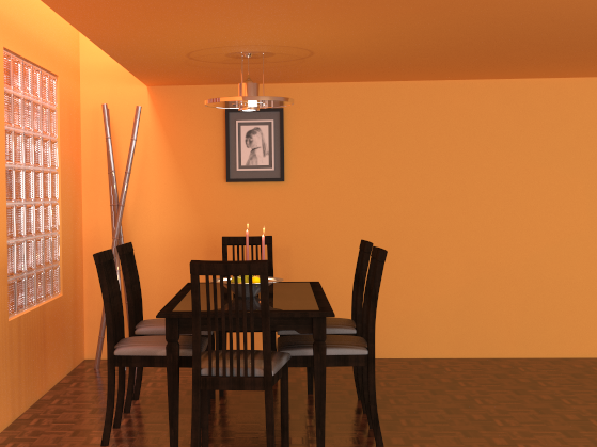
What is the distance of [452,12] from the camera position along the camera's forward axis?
3.64 meters

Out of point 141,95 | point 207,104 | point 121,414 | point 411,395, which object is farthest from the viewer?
point 141,95

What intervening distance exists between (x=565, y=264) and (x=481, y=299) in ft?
1.81

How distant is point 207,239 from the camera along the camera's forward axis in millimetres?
5894

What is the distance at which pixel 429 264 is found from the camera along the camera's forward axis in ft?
19.5

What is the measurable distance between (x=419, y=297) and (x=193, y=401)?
108 inches

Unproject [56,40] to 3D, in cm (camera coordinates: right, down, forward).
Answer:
(-136, -103, 520)

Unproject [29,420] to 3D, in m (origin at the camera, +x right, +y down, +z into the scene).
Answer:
(-1.24, 0.91, 4.29)

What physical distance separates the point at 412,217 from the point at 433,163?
1.15 feet

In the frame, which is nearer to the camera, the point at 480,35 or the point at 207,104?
the point at 480,35

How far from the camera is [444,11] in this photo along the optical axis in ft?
11.8

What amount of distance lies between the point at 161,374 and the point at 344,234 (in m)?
1.43

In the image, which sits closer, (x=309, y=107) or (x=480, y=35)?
(x=480, y=35)

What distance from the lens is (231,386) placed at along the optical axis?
343 centimetres

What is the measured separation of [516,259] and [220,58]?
237 cm

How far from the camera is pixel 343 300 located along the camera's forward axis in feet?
19.4

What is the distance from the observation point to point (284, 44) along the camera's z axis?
4.31 metres

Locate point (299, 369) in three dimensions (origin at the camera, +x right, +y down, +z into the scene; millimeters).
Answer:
(3, 856, 5568)

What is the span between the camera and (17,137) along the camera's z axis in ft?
14.6

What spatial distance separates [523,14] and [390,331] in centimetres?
268

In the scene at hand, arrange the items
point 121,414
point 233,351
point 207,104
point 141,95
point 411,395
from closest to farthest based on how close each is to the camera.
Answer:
point 233,351
point 121,414
point 207,104
point 411,395
point 141,95

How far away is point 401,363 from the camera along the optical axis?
19.0ft

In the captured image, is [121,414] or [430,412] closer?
[121,414]
